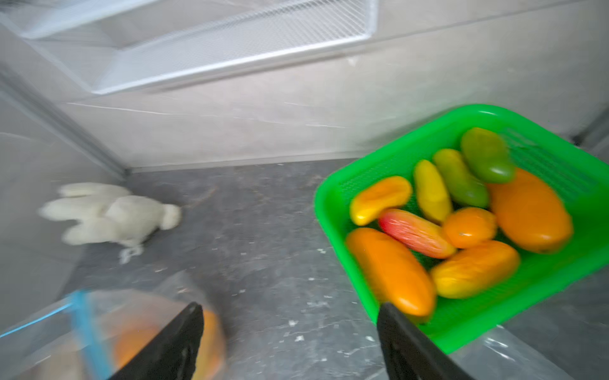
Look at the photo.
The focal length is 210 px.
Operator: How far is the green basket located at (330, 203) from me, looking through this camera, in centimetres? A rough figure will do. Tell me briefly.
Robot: Estimated at 37cm.
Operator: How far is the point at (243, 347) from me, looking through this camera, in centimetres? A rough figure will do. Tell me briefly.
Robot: Estimated at 37cm.
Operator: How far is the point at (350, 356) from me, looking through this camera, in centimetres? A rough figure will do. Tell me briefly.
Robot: Estimated at 33cm.
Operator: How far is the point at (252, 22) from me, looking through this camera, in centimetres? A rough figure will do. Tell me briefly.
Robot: Estimated at 31cm.
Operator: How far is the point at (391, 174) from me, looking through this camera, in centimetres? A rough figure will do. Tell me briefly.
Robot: Estimated at 41cm.
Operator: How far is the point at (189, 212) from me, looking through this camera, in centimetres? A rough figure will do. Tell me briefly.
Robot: Estimated at 54cm.
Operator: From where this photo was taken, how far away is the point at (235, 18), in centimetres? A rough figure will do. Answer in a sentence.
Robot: I'd estimate 33cm.
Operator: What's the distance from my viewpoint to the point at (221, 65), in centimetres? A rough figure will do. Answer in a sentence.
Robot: That's 28cm.
